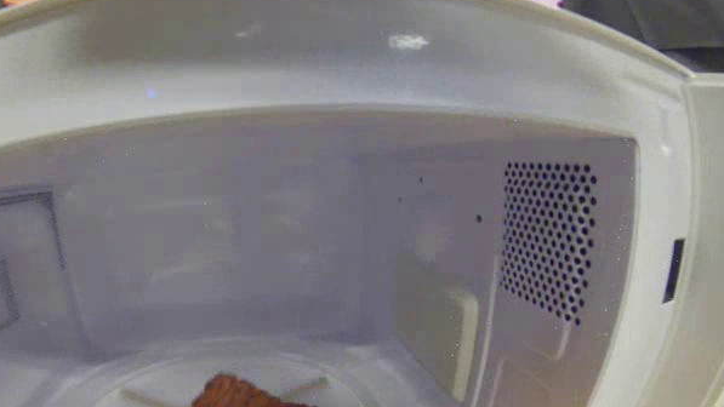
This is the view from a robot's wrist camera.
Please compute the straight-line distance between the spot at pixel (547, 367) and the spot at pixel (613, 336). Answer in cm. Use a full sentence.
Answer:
Going straight from the spot at pixel (547, 367) to the spot at pixel (613, 336) covers 3.8 centimeters.
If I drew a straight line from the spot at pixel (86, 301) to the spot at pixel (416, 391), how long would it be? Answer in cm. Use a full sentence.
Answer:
Between the spot at pixel (86, 301) and the spot at pixel (416, 391), the distance is 29.2 centimeters.
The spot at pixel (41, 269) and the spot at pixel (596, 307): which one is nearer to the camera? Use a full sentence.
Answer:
Weighing the spot at pixel (41, 269) against the spot at pixel (596, 307) for camera distance, the nearer is the spot at pixel (596, 307).
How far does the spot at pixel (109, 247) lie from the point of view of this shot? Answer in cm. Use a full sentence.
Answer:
From the viewpoint of this photo, the spot at pixel (109, 247) is 27.6 centimeters away.
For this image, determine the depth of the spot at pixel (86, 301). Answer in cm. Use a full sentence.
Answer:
Measured from the camera, the spot at pixel (86, 301) is 27.0 centimeters away.
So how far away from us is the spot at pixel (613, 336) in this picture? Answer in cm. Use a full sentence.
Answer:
Relative to the camera, the spot at pixel (613, 336) sits at a depth of 10.7 centimeters.
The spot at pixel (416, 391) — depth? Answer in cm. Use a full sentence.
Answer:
Seen from the camera, the spot at pixel (416, 391) lies at a depth of 23.0 centimeters.
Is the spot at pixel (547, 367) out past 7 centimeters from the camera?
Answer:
Yes
